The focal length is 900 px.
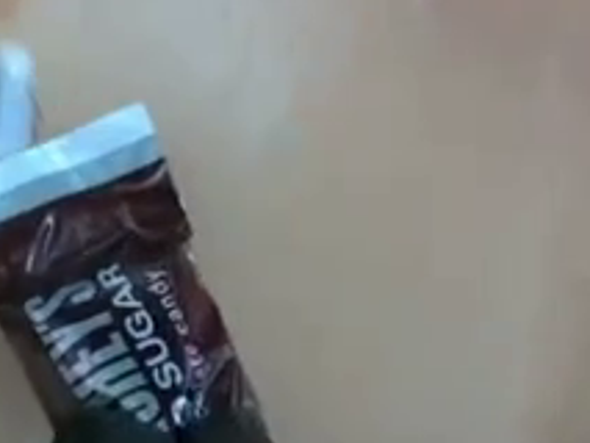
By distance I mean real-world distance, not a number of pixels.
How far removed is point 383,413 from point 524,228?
0.113 ft

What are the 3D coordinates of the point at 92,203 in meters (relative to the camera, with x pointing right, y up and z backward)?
(-0.026, 0.002, -0.114)

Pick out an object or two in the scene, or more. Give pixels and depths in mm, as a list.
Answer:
- dark candy (112,333): 109 mm

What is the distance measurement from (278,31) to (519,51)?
36 mm

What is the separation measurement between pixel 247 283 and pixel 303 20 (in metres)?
0.04

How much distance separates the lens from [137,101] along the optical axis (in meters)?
0.14

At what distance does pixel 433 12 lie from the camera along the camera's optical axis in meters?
0.15

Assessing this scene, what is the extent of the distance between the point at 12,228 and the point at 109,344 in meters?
0.02

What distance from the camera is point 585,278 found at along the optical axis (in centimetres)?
13.3

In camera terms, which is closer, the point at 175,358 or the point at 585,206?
the point at 175,358

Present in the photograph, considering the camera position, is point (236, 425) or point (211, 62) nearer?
point (236, 425)

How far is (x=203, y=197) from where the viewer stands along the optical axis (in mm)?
129

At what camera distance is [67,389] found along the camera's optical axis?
0.11 metres

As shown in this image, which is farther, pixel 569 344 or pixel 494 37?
pixel 494 37

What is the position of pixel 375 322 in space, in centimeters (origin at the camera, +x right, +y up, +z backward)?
(1.0, -1.4, -12.5)

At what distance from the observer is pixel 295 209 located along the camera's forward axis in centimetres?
13.1

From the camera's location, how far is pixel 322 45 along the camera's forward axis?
144mm

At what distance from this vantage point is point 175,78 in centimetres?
13.7
